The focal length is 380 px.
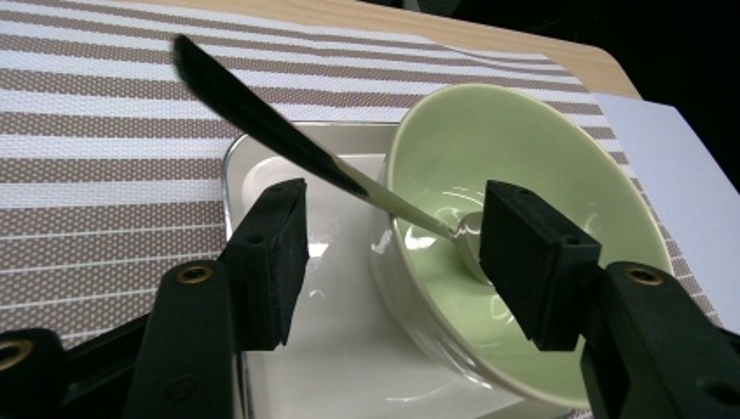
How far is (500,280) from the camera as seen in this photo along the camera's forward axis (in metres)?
0.10

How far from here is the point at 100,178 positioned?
155mm

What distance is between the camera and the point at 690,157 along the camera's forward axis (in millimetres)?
333

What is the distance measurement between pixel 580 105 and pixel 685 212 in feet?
0.37

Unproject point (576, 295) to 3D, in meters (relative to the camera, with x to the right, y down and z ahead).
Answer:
(0.044, 0.018, 0.080)

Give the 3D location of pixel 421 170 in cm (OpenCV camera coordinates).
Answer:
(2.3, -1.8, 17.3)

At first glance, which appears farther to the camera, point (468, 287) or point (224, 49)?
point (224, 49)

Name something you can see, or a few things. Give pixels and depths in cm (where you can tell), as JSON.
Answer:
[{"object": "spoon", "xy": [260, 123]}, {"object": "bowl", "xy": [533, 149], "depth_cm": 17.6}]

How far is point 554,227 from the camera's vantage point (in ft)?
0.27

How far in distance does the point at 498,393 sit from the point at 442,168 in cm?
10.4

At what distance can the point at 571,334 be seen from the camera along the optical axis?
83mm

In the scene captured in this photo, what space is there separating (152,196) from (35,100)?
0.214 ft

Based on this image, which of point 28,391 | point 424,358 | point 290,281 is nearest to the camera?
point 28,391

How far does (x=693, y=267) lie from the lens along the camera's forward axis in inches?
10.21

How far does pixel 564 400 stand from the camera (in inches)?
4.04

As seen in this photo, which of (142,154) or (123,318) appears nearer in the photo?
(123,318)

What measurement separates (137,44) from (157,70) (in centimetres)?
2.1

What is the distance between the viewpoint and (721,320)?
0.802 ft
